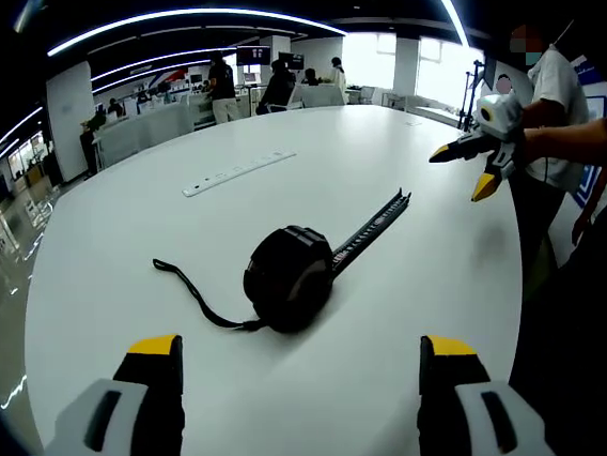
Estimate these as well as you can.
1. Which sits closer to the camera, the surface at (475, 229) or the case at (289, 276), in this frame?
The case at (289, 276).
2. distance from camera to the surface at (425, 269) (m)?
About 0.259 m.
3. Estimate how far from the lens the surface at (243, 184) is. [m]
About 0.432 m.
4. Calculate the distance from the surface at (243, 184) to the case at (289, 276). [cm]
About 31.4 cm.
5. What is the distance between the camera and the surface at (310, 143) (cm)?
About 65.0 cm.
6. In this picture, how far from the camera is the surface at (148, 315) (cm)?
About 19.8 cm.
